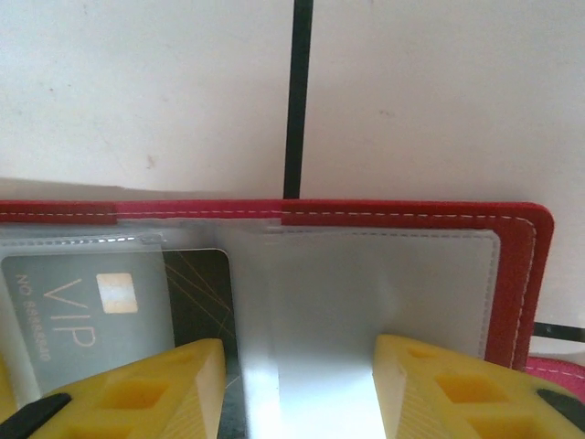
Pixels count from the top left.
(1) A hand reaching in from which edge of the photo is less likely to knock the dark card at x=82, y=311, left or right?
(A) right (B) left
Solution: (A) right
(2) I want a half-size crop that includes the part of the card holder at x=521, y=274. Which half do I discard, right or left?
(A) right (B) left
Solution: (B) left
